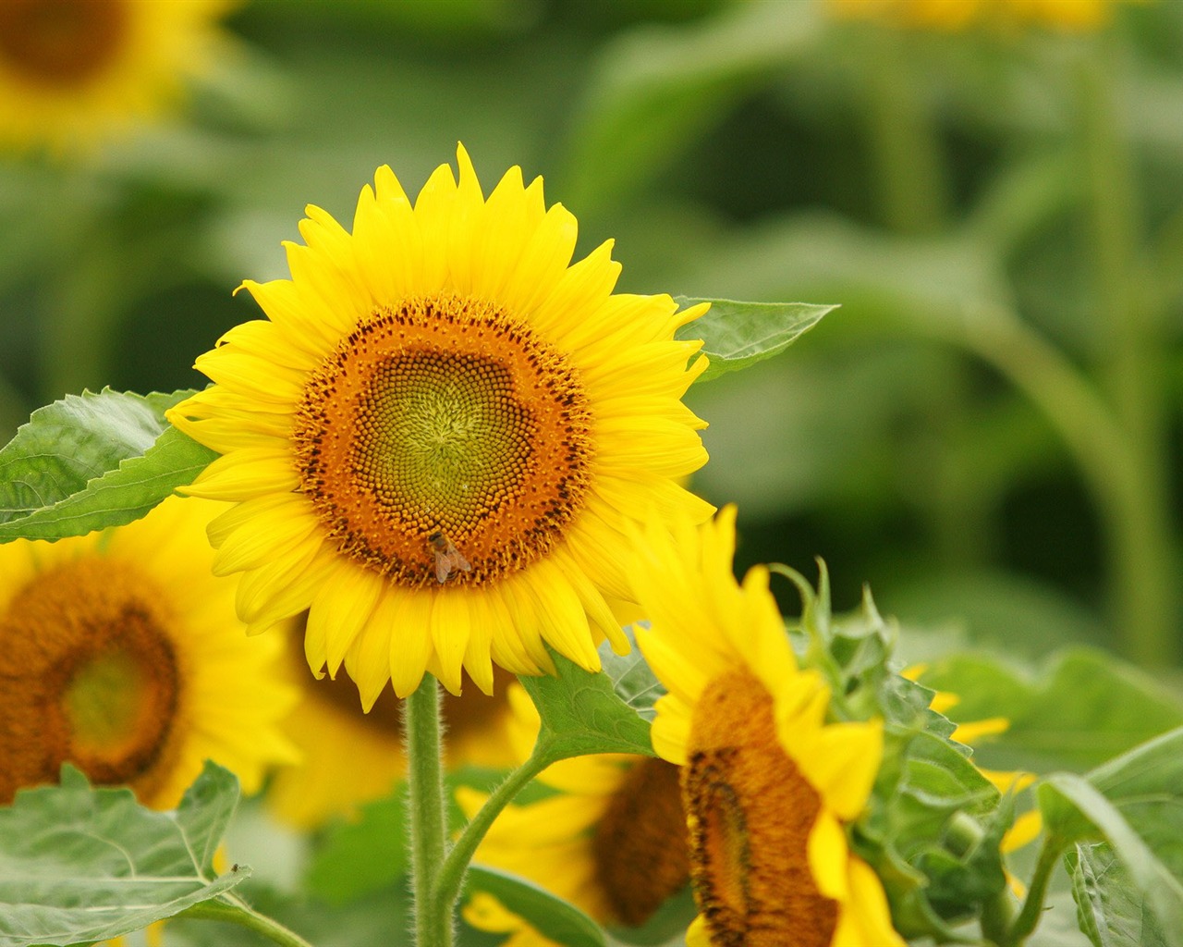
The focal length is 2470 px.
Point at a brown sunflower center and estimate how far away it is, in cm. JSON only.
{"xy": [445, 443], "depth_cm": 64.4}
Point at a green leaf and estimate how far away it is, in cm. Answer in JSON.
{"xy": [747, 330], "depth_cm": 63.2}
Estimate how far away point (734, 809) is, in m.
0.579
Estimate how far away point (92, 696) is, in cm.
72.4
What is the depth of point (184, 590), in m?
0.730
